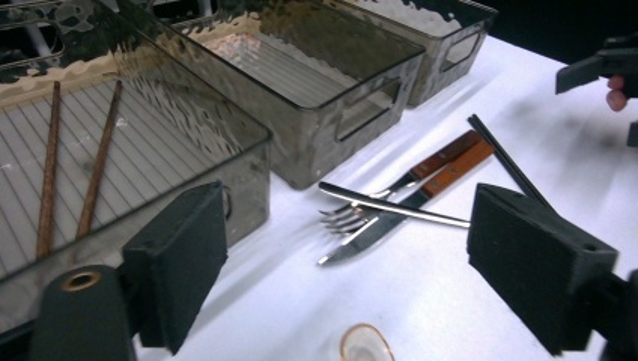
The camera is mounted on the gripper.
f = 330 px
Give the depth of the brown chopsticks seen at (x=97, y=161) relative to the camera. (in millimeters) No need to be exact.
251 mm
Work out how much farther pixel (x=423, y=229) lies from the camera than pixel (x=74, y=256) does. (in millimeters) No need to be exact.
116 mm
Say the depth of pixel (x=124, y=279). (in millimeters) No need to be exact.
64 mm
Pixel (x=491, y=131) — depth, in millimeters? No need to be exact.
341 mm
Range to pixel (x=128, y=125), in millimeters? No need to be exact.
284 mm
Could you estimate how far pixel (x=572, y=137) is from the camera, in millimeters? No need to be exact.
347 mm
Distance of the brown chopsticks seen at (x=97, y=161) relative to pixel (x=491, y=131), in millimeters? No need to be exact.
365 mm
Can you tell if pixel (x=83, y=265) is more than 300 mm away from the camera?
no
